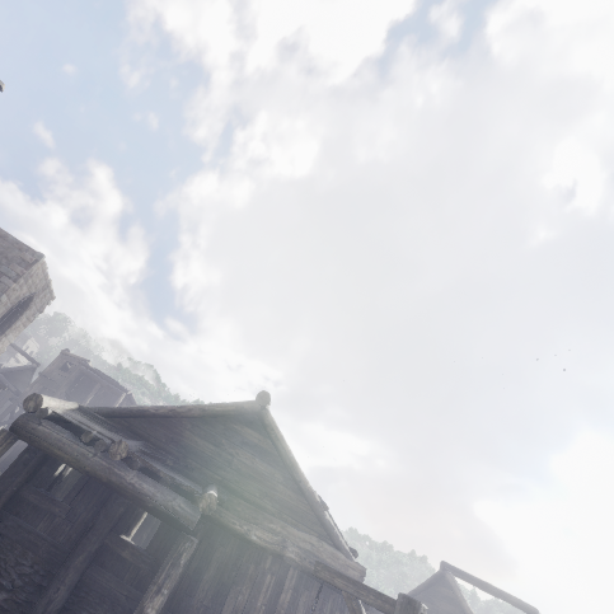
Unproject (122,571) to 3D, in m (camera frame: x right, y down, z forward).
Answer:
(-4.45, 6.30, 9.20)

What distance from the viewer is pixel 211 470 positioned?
10.9m

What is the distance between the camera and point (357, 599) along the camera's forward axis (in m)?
5.42

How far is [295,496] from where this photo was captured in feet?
36.6

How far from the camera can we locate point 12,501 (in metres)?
9.27

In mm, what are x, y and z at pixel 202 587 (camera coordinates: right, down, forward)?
(-2583, 6800, 9517)

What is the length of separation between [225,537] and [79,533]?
3555mm

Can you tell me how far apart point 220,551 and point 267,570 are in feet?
4.19

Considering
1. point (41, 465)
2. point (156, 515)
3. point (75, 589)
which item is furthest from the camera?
point (41, 465)

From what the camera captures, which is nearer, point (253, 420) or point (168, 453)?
point (168, 453)

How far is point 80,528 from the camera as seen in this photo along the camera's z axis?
30.6 feet

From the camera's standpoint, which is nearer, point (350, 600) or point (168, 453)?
point (350, 600)

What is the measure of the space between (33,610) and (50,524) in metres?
1.70

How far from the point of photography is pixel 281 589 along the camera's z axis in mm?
9963

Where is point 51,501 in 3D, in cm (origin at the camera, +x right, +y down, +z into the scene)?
(-633, 478, 936)

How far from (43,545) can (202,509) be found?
4212 millimetres

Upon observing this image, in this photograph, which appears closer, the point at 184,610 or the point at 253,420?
the point at 184,610

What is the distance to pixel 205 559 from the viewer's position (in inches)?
387

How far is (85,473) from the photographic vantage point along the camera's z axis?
823cm

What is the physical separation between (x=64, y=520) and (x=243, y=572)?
4582mm

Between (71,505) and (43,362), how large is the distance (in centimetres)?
7339

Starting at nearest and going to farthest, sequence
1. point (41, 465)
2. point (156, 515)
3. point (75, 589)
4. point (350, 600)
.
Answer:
point (350, 600), point (156, 515), point (75, 589), point (41, 465)

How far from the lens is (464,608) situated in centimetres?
1858
